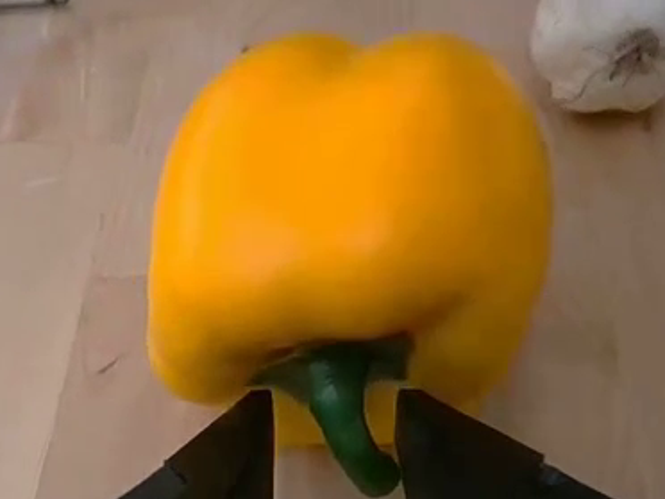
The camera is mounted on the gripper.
(1) Sweeping a ruler's edge top-to-bottom across the picture, which object does it meet first, the yellow pepper at column 353, row 224 or the garlic?
Solution: the garlic
(2) Someone faces the lens and wants the yellow pepper at column 353, row 224. Starting from the garlic, which way should they reach, their right or left?
Solution: right
(3) To bring the yellow pepper at column 353, row 224 into the middle of the view after focusing on the garlic, should I tell the operator to pan left or right?
Solution: left
